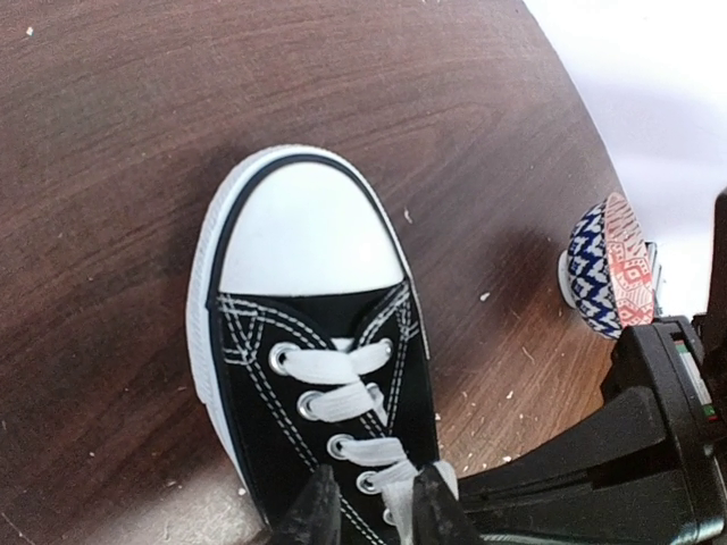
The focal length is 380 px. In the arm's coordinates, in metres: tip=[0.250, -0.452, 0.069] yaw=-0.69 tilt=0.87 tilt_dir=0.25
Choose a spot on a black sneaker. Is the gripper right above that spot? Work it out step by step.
Black sneaker: at (307, 340)
Spot straight below the gripper: (342, 468)
Error right in the picture ≈ -0.014 m
Error up in the picture ≈ 0.039 m
Picture right, in the arm's axes = (cos(yaw), sin(yaw)) = (cos(-0.69), sin(-0.69)) = (0.771, -0.637)
Picture up, in the arm's axes = (-sin(yaw), cos(yaw)) = (0.637, 0.771)
Move = error right × picture right + error up × picture up = -0.014 × (0.771, -0.637) + 0.039 × (0.637, 0.771) = (0.014, 0.039) m
New position = tip + move = (0.250, -0.452) + (0.014, 0.039) = (0.264, -0.413) m
Distance to move = √(0.014² + 0.039²) = 0.041 m
Lined up (within 0.02 m)? 0.041 ≥ 0.02, so no
